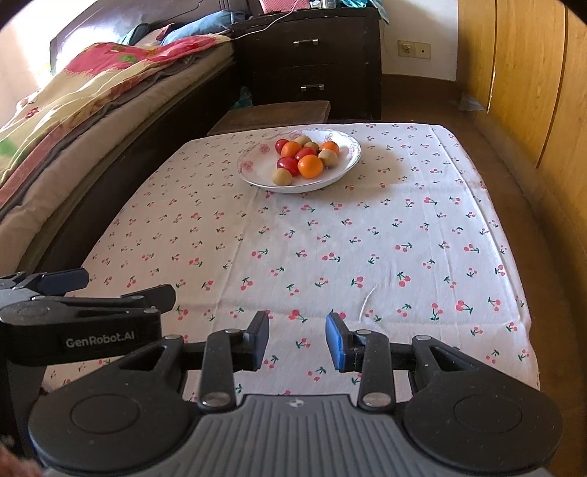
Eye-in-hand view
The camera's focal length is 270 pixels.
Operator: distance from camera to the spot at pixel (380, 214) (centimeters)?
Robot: 32 cm
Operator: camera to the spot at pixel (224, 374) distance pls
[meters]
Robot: 0.07 m
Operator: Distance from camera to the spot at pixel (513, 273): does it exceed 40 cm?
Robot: No
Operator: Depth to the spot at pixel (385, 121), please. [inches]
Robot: 40 in
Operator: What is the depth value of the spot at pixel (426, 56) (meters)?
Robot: 1.01 m
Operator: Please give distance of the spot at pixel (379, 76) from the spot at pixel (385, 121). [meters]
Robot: 0.21 m
